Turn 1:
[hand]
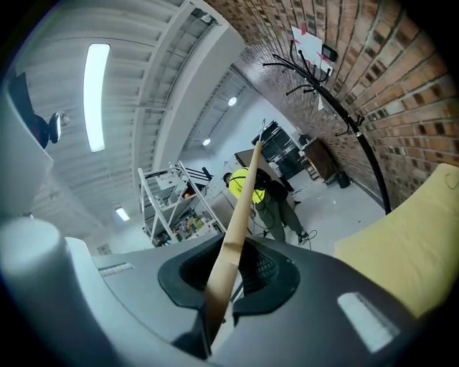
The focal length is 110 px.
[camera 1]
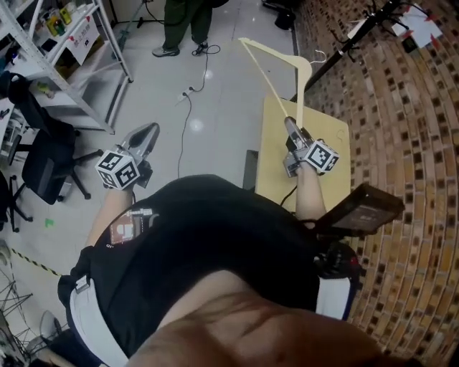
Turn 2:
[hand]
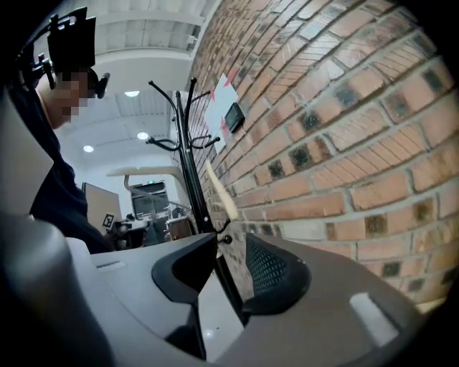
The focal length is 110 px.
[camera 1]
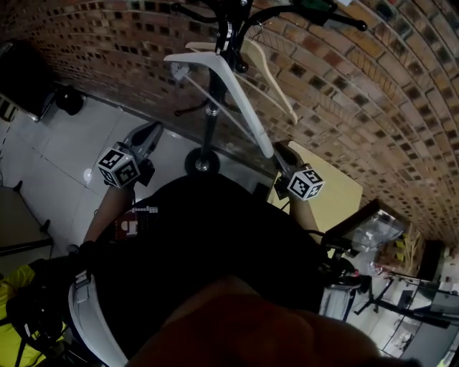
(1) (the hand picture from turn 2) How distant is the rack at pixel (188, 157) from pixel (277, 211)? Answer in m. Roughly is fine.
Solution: 0.3
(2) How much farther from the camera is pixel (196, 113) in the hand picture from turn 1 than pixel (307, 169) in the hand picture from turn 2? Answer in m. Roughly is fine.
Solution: 1.3
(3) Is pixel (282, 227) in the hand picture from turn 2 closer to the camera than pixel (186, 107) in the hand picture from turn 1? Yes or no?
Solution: yes
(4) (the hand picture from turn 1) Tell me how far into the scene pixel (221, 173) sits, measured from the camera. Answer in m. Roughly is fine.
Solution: 2.5
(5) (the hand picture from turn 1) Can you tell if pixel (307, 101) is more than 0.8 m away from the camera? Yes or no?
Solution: yes
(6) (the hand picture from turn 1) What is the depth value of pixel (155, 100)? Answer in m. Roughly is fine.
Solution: 1.2
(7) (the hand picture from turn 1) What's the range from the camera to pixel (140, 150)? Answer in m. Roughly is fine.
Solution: 1.8
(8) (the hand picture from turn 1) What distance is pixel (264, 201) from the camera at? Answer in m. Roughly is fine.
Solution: 1.3
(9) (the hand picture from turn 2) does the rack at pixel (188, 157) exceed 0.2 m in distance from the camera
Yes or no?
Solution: yes
